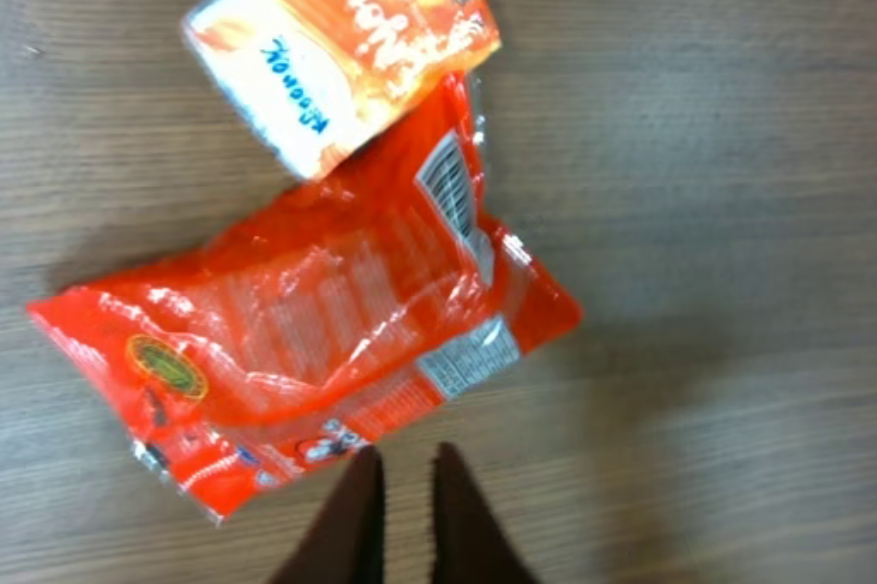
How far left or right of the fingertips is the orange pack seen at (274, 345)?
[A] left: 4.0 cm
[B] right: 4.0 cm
[A]
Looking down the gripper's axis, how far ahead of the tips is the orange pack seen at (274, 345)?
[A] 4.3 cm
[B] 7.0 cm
[B]
